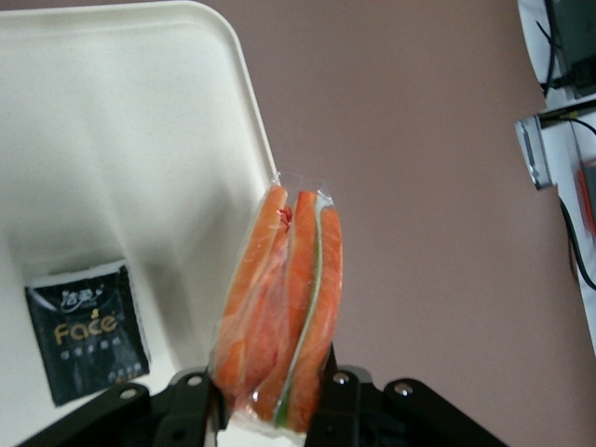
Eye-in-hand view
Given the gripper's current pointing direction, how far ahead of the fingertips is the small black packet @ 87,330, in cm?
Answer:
5 cm.
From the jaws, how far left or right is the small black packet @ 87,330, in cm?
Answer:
Left: 12 cm.
